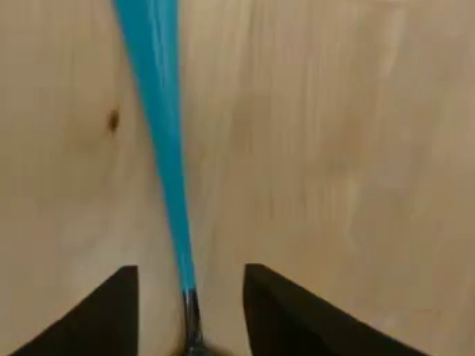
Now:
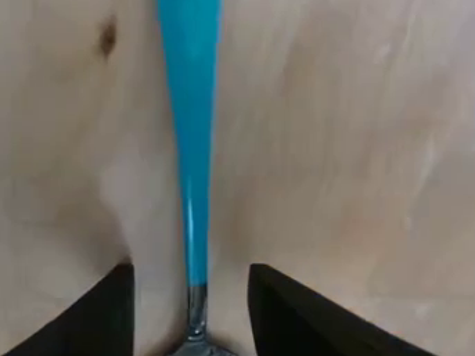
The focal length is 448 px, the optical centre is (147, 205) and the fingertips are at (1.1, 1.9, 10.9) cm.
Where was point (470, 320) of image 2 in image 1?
[438, 333]
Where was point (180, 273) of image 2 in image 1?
[177, 287]
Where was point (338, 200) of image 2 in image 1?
[289, 224]
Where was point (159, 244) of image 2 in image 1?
[159, 265]
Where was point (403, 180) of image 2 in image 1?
[335, 208]
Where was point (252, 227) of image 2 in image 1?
[228, 252]
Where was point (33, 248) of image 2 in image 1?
[72, 273]
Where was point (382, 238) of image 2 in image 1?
[333, 257]
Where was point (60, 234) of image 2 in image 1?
[89, 262]
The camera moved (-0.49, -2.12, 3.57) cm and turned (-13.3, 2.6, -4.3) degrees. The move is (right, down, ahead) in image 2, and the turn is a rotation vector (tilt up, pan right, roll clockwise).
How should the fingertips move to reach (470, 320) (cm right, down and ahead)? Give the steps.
Match in image 1: (438, 333)
Lens distortion: small
With the camera's turn undone = (438, 333) rotated by (13.3, -2.6, 4.3) degrees = (393, 243)
Disparity in x = 393 - 470 = -77 px
Pixels from centre = 393 - 147 = 246 px
Depth = (focal length * move right - pixels from centre * move ahead) / disparity = (448 * (-0.49) - 246 * 3.57) / (-77) = (-219.52 - 878.22) / (-77) = -1097.74 / (-77) = 14.3 cm
Right of the camera = (x - centre x) * depth / focal length = (470 - 147) * 14.3 / 448 = 10.3 cm
Down from the camera = (y - centre y) * depth / focal length = (320 - 205) * 14.3 / 448 = 3.7 cm
Offset = (right, down, depth) - fingertips = (10.3, 3.7, 14.3) - (1.1, 1.9, 10.9) = (9.2, 1.8, 3.4) cm
Between the fingers? no
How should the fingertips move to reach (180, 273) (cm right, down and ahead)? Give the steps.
Match in image 1: (177, 287)
Lens distortion: small
With the camera's turn undone = (177, 287) rotated by (13.3, -2.6, 4.3) degrees = (154, 183)
Disparity in y = 183 - 273 = -90 px
Pixels from centre = 183 - 205 = -22 px
Depth = (focal length * move down - pixels from centre * move ahead) / disparity = (448 * (-2.12) - (-22) * 3.57) / (-90) = (-949.76 - (-78.54)) / (-90) = -871.22 / (-90) = 9.7 cm
Right of the camera = (x - centre x) * depth / focal length = (180 - 147) * 9.7 / 448 = 0.7 cm
Down from the camera = (y - centre y) * depth / focal length = (273 - 205) * 9.7 / 448 = 1.5 cm
Offset = (right, down, depth) - fingertips = (0.7, 1.5, 9.7) - (1.1, 1.9, 10.9) = (-0.4, -0.4, -1.2) cm
Between the fingers? yes
